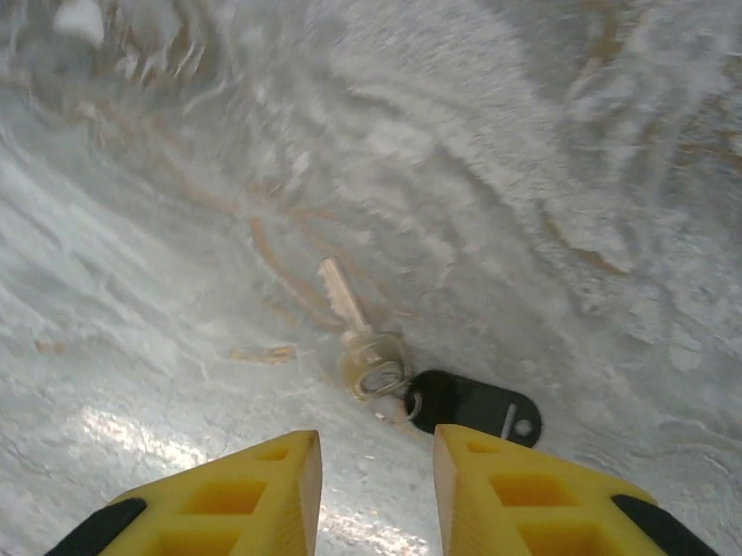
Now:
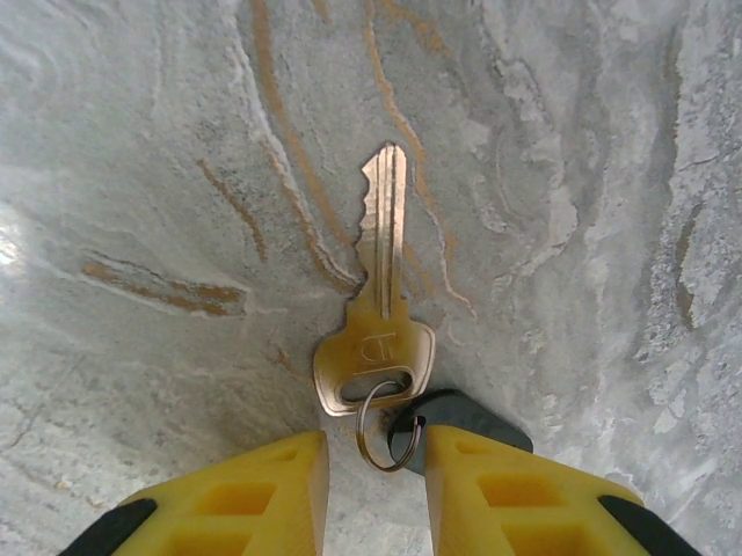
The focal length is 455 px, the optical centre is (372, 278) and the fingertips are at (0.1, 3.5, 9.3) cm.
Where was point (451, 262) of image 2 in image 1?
[388, 297]
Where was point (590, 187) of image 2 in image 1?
[448, 227]
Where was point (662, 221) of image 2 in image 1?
[517, 222]
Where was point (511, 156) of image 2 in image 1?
[389, 236]
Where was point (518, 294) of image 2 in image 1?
[444, 300]
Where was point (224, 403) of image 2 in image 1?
[305, 409]
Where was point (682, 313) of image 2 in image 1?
[599, 266]
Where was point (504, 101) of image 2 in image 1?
[370, 217]
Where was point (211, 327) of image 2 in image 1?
[285, 368]
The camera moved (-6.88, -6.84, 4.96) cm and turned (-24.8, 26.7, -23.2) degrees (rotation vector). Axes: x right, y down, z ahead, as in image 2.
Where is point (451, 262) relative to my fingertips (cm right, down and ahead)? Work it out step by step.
Same point in image 1: (388, 297)
Lens distortion: small
Corrected for the turn = (388, 297) rotated by (24.8, -26.7, 23.2) degrees = (193, 40)
Shift in x = 193 - 451 = -258 px
Pixels from centre = 193 - 372 = -179 px
Depth = (focal length * move right - pixels from centre * move ahead) / shift = (455 * (-6.88) - (-179) * 4.96) / (-258) = (-3130.4 - (-887.84)) / (-258) = -2242.56 / (-258) = 8.7 cm
Right of the camera = (x - centre x) * depth / focal length = (451 - 372) * 8.7 / 455 = 1.5 cm
Down from the camera = (y - centre y) * depth / focal length = (262 - 278) * 8.7 / 455 = -0.3 cm
Offset = (right, down, depth) - fingertips = (1.5, -0.3, 8.7) - (0.1, 3.5, 9.3) = (1.4, -3.8, -0.6) cm
If I closed now, would that point be between the fingertips? no
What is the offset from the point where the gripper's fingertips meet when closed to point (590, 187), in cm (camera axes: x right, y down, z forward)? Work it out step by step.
Same point in image 1: (448, 227)
Lens distortion: small
Corrected for the turn = (448, 227) rotated by (24.8, -26.7, 23.2) degrees = (292, -4)
Shift in x = 292 - 590 = -298 px
Pixels from centre = 292 - 372 = -80 px
Depth = (focal length * move right - pixels from centre * move ahead) / shift = (455 * (-6.88) - (-80) * 4.96) / (-298) = (-3130.4 - (-396.8)) / (-298) = -2733.6 / (-298) = 9.2 cm
Right of the camera = (x - centre x) * depth / focal length = (590 - 372) * 9.2 / 455 = 4.4 cm
Down from the camera = (y - centre y) * depth / focal length = (187 - 278) * 9.2 / 455 = -1.8 cm
Offset = (right, down, depth) - fingertips = (4.4, -1.8, 9.2) - (0.1, 3.5, 9.3) = (4.3, -5.3, -0.1) cm
If I closed now, would that point be between the fingertips? no
